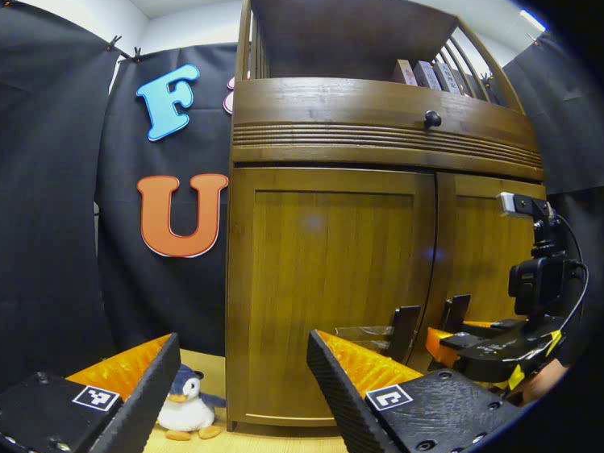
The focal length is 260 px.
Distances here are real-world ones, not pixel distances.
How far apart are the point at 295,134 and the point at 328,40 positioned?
2.002 ft

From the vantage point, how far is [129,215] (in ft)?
2.291

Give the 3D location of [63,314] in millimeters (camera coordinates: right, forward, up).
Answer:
(-678, 469, -311)

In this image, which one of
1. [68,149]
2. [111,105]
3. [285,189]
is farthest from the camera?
[111,105]

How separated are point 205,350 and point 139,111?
3.387 ft

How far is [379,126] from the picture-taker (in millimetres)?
318

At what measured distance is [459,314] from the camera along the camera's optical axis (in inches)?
12.48

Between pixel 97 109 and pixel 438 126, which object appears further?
pixel 97 109

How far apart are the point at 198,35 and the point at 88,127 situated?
708 mm

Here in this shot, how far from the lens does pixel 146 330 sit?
0.758 m

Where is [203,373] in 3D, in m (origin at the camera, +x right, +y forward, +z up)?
(-0.278, 0.638, -0.526)

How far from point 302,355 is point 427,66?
860 millimetres

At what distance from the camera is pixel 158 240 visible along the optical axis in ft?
2.416

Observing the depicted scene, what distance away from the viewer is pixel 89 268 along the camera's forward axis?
0.587m

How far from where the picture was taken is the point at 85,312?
21.79 inches

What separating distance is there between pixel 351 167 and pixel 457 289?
25.8 centimetres

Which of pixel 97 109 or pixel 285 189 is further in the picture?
pixel 97 109

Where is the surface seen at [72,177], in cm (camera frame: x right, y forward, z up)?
(-65.3, 51.5, 16.4)

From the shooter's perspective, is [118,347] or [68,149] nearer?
[68,149]

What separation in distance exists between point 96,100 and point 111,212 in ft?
1.469

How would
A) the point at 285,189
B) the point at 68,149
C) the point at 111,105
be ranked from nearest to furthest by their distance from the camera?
1. the point at 285,189
2. the point at 68,149
3. the point at 111,105

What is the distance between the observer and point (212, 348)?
0.802 metres

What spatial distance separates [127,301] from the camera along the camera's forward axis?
0.732 m
